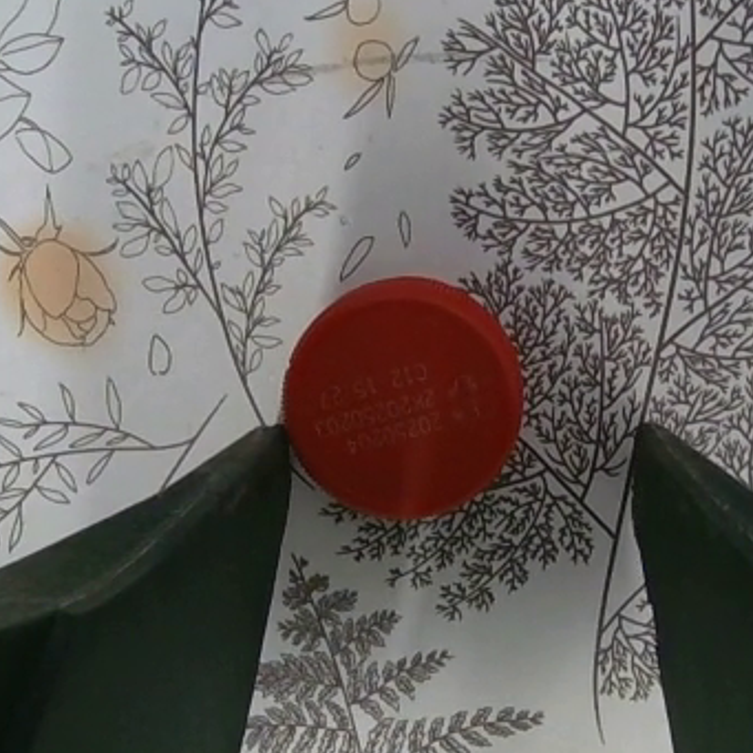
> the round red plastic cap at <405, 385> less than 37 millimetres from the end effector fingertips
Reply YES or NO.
YES
